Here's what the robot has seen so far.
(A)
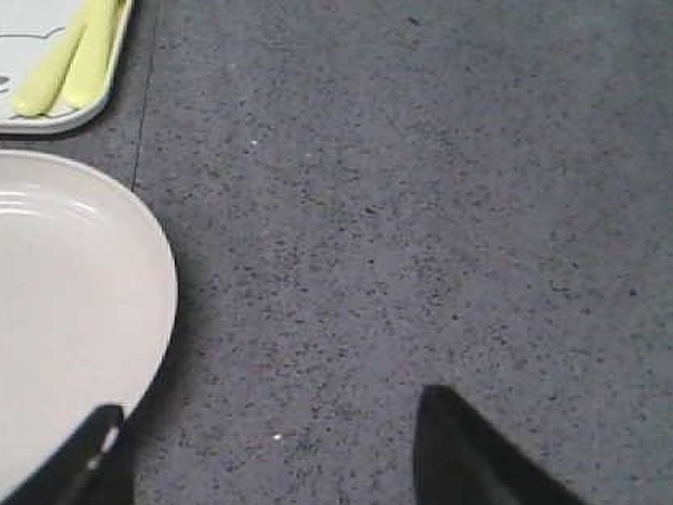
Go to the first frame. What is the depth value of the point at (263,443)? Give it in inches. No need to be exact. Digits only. 12
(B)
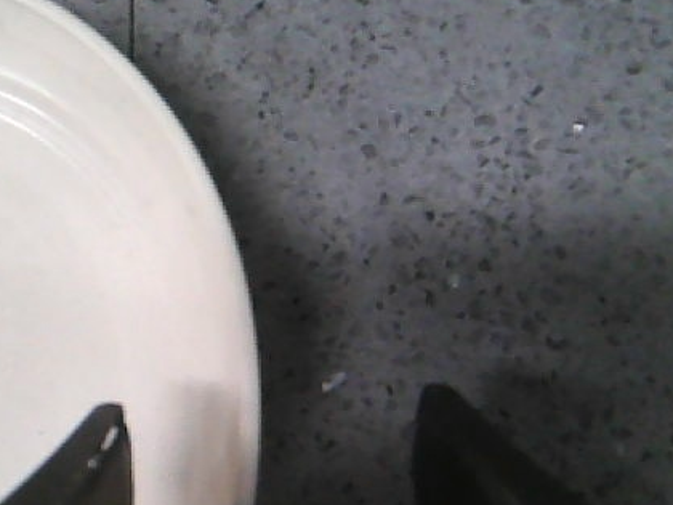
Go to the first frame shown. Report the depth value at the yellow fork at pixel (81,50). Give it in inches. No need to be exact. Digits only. 18
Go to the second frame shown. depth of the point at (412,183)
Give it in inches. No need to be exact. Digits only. 6
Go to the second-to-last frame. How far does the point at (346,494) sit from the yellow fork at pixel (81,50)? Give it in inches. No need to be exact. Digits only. 12
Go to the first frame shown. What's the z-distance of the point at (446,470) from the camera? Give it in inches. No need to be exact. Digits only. 4
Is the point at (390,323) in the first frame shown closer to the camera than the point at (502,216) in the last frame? No
